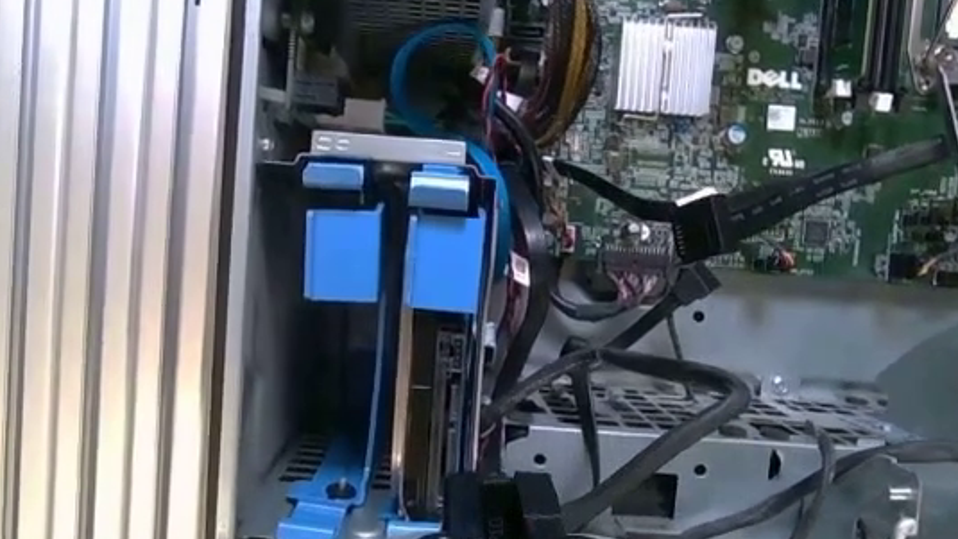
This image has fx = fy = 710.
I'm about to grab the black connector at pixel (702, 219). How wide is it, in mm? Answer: 14 mm
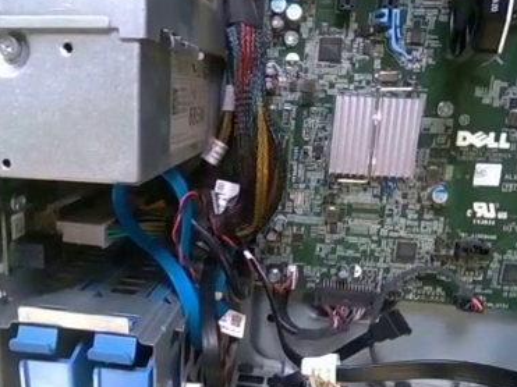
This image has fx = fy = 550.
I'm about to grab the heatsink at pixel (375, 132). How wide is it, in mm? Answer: 43 mm
